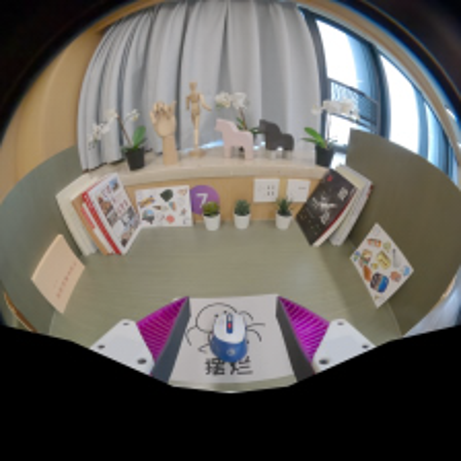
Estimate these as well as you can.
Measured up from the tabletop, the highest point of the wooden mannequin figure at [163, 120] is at 43.3 centimeters.
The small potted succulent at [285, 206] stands 10.2 centimeters high.
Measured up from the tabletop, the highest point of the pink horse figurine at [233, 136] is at 35.1 centimeters.
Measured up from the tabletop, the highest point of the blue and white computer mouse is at 5.0 centimeters.
